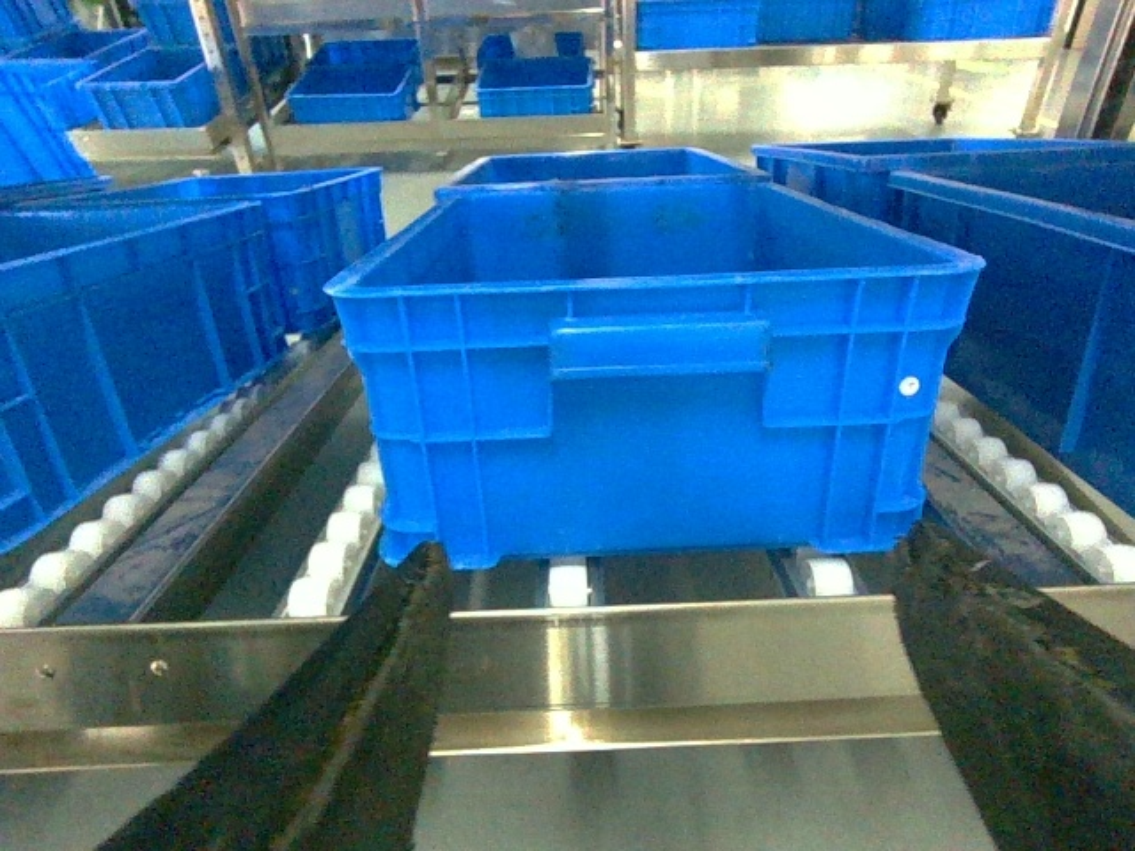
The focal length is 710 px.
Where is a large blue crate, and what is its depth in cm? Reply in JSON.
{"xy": [644, 364], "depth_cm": 33.1}
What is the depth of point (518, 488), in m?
0.38
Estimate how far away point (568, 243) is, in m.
0.74
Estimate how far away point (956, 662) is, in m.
0.08
